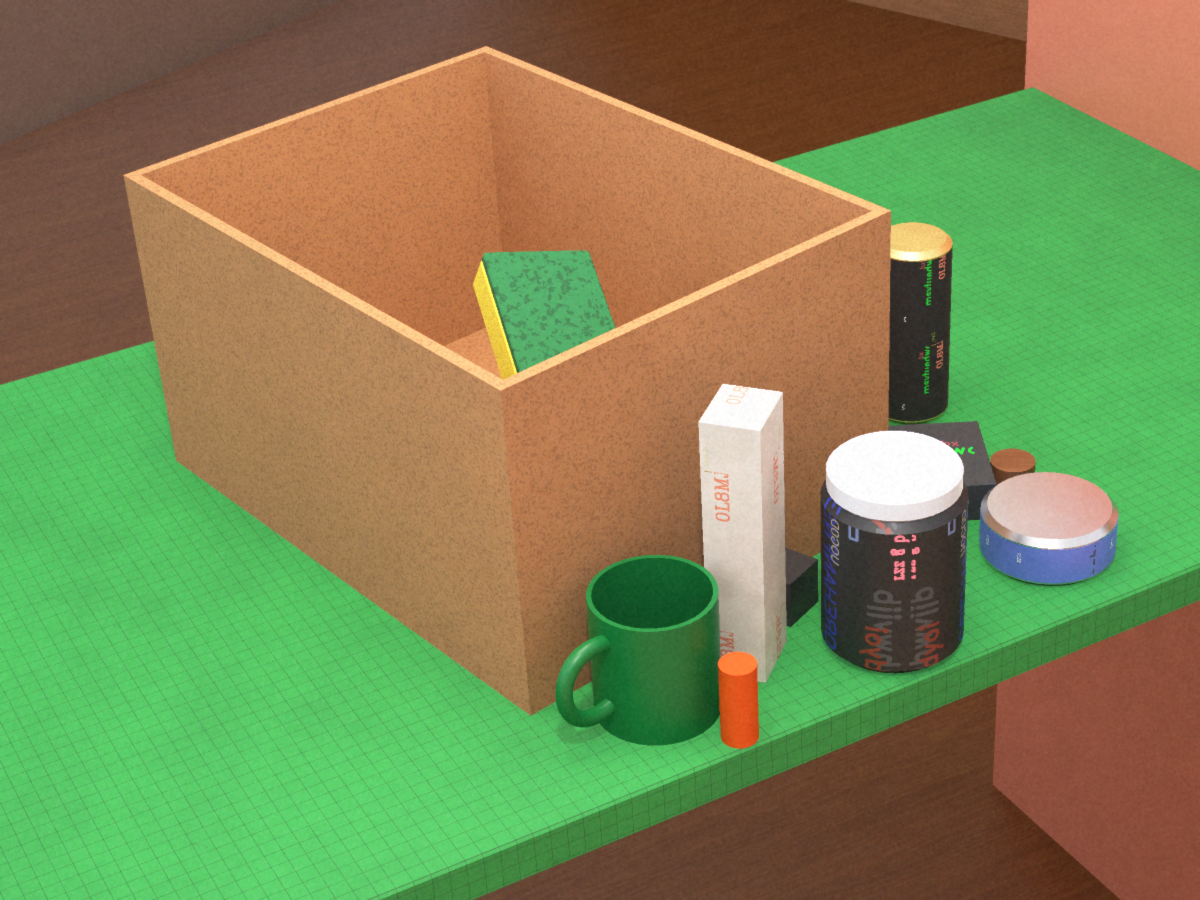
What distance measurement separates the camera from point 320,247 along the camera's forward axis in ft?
5.16

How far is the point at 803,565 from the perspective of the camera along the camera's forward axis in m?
1.36

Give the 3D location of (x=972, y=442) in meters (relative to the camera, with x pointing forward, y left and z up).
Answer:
(1.479, -0.247, 0.005)

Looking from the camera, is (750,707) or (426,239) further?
(426,239)

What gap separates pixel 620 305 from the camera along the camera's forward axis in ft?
5.23

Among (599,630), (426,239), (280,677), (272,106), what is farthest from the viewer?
(272,106)

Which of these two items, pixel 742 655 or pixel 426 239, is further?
pixel 426 239

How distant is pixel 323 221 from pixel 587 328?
0.26 meters

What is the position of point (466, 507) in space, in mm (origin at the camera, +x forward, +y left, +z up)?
(1267, 76, -33)

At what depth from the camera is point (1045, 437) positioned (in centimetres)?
153.2

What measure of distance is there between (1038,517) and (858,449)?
155 millimetres

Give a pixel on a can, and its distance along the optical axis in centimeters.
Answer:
[919, 322], 150.9 centimeters

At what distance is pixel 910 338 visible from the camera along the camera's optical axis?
1.52 m

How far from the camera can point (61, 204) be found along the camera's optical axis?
396.3 centimetres

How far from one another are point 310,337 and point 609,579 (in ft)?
0.77

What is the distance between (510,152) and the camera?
1627 millimetres

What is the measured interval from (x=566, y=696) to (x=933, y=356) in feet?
1.41

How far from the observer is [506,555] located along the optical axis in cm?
125.2
